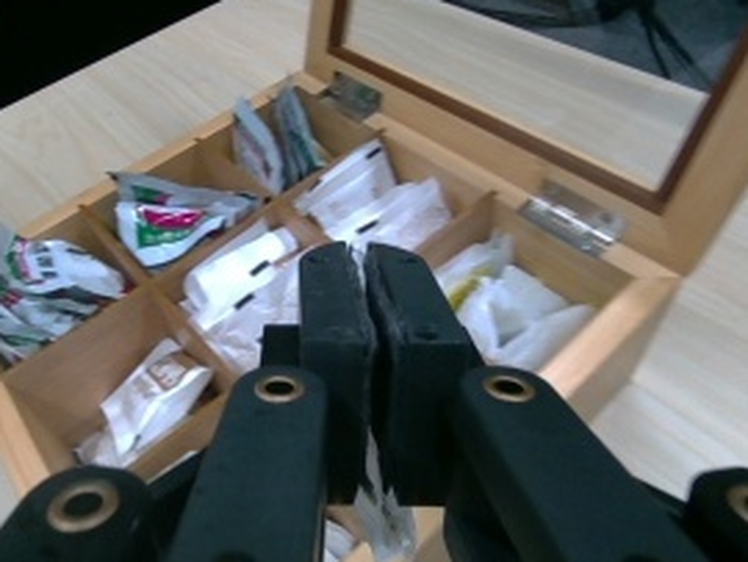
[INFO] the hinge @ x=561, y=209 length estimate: 4 cm
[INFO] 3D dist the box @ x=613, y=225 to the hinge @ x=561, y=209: 2 cm
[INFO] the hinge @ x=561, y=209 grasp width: 2 cm
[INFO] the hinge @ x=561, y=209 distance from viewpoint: 25 cm
